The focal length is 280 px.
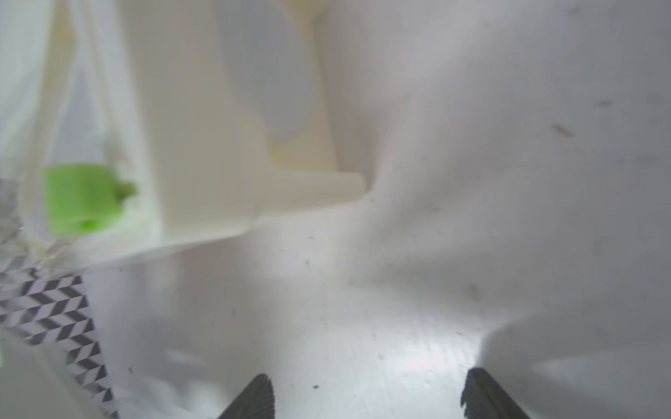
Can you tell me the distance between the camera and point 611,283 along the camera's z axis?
0.237 feet

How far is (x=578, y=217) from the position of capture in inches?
2.99

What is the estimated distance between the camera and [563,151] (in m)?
0.077

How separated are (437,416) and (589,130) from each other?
0.347ft

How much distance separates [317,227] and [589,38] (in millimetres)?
108

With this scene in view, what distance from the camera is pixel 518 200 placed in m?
0.084

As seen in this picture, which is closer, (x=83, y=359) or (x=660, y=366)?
(x=660, y=366)

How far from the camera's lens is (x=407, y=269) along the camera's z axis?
0.108 meters

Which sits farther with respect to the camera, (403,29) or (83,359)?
(83,359)

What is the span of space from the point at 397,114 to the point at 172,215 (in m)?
0.082

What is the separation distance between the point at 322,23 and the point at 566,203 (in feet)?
0.350

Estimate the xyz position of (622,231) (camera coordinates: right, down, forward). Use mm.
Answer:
(75, 5, 70)

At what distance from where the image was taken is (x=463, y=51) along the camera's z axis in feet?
0.294

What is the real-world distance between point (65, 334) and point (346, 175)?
2.296 ft

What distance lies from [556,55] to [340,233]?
0.090 m

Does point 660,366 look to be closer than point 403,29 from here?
Yes

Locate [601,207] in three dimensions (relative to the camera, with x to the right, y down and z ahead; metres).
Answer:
(0.071, 0.000, 0.073)

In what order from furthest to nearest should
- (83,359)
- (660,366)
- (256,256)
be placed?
(83,359)
(256,256)
(660,366)

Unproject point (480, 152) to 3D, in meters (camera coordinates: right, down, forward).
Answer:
(0.047, -0.017, 0.089)

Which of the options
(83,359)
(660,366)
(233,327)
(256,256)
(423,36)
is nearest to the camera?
(660,366)

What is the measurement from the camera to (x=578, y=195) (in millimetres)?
76

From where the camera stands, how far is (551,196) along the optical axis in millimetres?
79

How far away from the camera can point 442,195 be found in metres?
0.097
